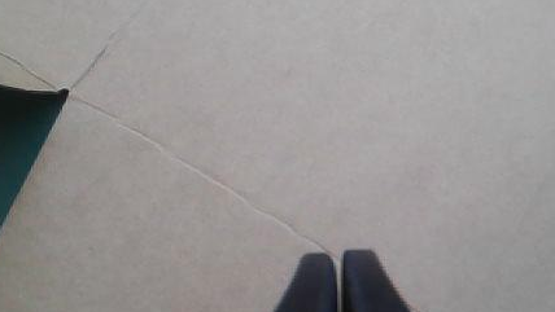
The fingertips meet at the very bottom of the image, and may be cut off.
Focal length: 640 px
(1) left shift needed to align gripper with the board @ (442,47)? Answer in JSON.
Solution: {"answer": false}
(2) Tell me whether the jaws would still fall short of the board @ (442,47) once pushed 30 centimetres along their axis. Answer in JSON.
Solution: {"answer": false}
